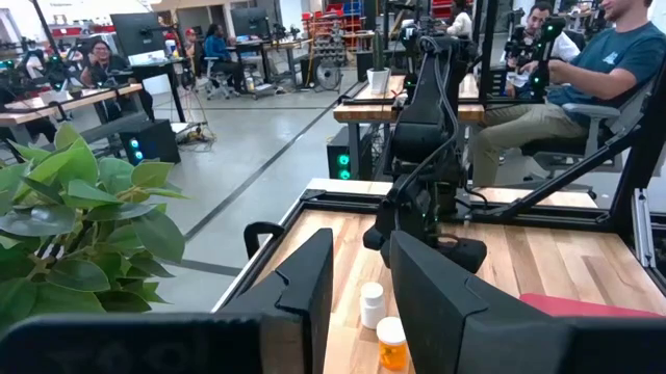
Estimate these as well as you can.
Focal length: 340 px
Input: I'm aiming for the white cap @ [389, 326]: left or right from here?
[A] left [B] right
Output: [B]
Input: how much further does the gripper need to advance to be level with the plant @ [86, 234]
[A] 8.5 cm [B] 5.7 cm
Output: [A]
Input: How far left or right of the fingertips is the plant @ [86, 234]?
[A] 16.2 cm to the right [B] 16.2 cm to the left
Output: [B]
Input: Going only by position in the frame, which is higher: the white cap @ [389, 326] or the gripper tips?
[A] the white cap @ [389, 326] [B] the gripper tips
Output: [B]
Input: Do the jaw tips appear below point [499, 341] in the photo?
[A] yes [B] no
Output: [B]
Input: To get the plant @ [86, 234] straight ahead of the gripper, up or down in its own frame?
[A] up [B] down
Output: [B]
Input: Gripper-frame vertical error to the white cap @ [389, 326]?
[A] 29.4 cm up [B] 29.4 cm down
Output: [B]
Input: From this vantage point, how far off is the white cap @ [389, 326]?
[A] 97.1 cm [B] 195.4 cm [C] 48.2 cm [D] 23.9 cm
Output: [C]
